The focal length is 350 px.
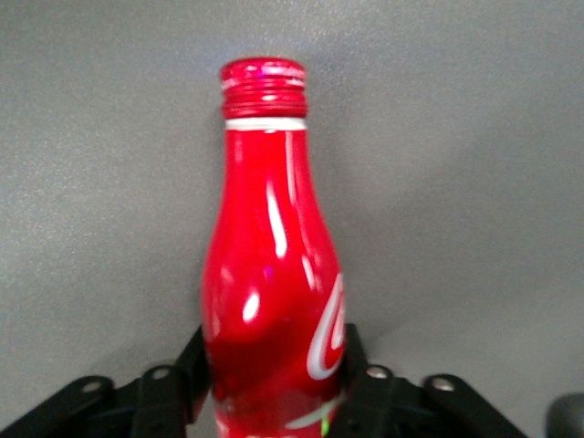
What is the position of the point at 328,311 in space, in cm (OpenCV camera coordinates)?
(1.1, 3.1, 11.7)

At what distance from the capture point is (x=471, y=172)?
156 millimetres

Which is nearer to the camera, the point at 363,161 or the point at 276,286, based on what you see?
the point at 276,286

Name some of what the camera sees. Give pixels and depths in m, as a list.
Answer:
- red bottle (269, 264): 0.111 m

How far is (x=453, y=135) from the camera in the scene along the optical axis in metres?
0.152

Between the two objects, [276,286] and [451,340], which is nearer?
[276,286]

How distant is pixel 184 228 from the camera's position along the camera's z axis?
0.484ft

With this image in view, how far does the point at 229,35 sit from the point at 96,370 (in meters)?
0.154

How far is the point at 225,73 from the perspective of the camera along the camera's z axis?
0.374 ft

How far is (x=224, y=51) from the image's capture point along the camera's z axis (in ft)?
0.445

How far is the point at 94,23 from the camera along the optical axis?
0.423 ft

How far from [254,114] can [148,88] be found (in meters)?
0.053

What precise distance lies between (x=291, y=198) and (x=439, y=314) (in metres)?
0.103

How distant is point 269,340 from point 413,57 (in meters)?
0.124

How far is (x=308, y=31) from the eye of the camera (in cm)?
13.7

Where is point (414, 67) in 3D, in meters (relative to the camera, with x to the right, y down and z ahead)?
(0.049, -0.063, 0.144)

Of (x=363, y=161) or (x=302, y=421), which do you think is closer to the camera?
(x=302, y=421)

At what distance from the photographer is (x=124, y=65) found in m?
0.133
